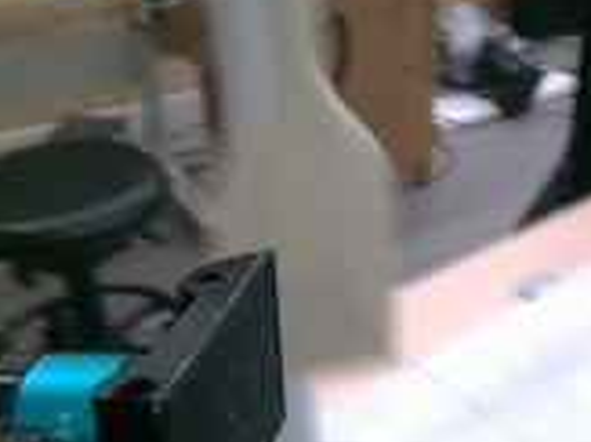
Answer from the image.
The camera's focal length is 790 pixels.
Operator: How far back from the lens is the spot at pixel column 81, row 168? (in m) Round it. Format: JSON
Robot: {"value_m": 1.28}
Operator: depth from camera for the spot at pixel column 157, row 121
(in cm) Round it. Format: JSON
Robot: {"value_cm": 218}
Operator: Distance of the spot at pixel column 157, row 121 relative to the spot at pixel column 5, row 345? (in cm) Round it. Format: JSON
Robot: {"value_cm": 88}
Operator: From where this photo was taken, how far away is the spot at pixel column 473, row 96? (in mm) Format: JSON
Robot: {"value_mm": 2685}
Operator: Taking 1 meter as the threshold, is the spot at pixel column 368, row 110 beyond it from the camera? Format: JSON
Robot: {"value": true}
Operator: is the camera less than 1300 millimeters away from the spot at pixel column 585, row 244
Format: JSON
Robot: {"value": true}
